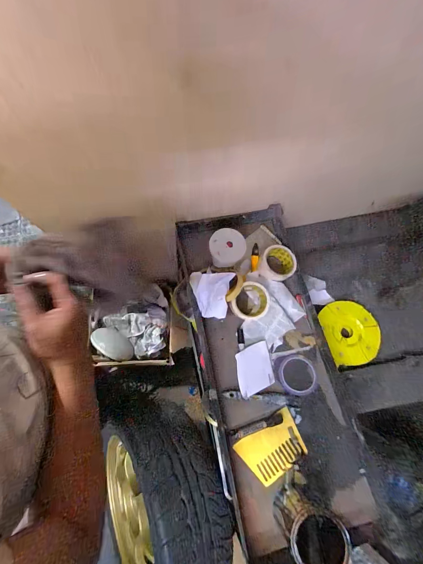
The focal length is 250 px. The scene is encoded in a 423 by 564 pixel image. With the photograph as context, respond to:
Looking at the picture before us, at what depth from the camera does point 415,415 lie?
2.355ft

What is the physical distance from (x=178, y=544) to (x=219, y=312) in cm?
70.8

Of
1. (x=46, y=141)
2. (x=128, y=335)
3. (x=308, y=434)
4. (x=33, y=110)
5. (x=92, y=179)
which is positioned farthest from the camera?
(x=128, y=335)

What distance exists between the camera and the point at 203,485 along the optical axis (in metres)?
0.846

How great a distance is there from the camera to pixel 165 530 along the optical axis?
0.758m

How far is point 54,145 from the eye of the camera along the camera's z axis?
45.0cm

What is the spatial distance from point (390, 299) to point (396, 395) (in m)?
0.282

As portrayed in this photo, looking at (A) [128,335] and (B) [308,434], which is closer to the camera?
(B) [308,434]

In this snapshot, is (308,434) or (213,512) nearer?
(308,434)

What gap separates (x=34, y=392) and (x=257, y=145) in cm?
62.3

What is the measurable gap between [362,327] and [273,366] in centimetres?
32.0

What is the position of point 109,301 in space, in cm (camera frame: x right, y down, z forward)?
(-45.3, 8.5, 108.8)

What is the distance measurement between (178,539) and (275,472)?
45.0 cm

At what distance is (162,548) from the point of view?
735mm

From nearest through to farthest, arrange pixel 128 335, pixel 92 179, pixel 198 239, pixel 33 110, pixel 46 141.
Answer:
pixel 33 110 → pixel 46 141 → pixel 92 179 → pixel 198 239 → pixel 128 335

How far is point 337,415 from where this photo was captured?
0.615m

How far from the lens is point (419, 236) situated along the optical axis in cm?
80.7

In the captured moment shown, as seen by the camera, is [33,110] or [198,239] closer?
[33,110]

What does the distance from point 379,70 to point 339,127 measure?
0.124m

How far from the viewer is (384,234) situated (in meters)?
0.850

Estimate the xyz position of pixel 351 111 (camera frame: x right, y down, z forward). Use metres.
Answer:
(0.299, -0.368, 0.567)

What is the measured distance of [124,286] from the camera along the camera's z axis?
1.084 metres

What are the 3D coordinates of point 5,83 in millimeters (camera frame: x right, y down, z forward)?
(-298, -286, 346)
